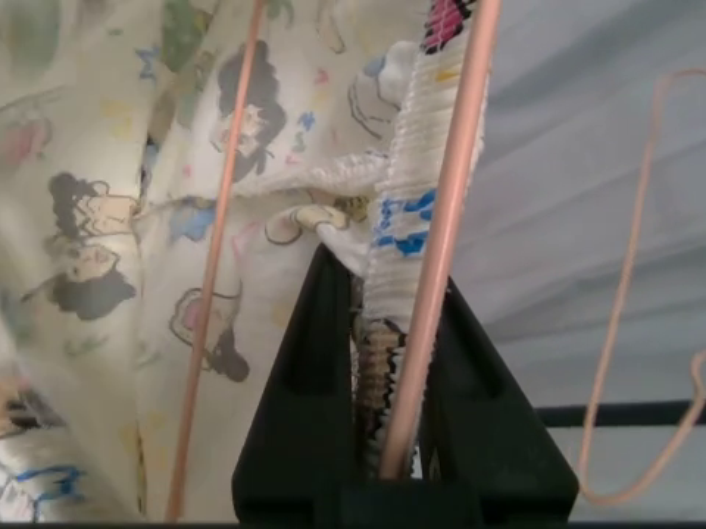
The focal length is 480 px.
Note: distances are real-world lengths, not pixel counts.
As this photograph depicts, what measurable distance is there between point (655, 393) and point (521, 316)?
308mm

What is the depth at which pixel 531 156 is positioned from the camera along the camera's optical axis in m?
1.108

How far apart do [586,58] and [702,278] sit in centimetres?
48.3

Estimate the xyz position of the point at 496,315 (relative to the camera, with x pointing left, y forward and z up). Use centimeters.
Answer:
(-35.8, 121.2, -12.7)

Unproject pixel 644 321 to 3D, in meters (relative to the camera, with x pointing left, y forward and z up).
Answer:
(-0.586, 0.976, -0.114)

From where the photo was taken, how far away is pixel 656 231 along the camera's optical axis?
38.02 inches

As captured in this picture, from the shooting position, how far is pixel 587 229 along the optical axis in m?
1.067

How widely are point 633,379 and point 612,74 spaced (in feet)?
2.063

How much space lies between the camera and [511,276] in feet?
3.969

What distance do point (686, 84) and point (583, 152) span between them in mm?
209

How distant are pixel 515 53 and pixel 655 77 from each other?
0.281m

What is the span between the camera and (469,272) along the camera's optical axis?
1292 millimetres

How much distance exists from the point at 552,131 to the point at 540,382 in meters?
0.580

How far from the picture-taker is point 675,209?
3.078ft

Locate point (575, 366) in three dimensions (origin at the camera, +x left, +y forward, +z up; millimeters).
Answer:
(-501, 1092, -231)

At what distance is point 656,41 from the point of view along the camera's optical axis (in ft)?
2.902

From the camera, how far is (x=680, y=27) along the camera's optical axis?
33.57 inches

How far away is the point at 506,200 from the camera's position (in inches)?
46.45
